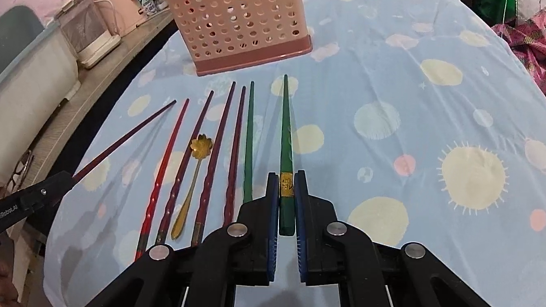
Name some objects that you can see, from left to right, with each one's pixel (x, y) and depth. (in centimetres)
- red chopstick: [143, 237], 20.0 cm
- red chopstick: [163, 229], 20.4 cm
- red chopstick: [200, 216], 20.5 cm
- gold spoon: [201, 147], 25.9 cm
- red chopstick: [229, 209], 20.4 cm

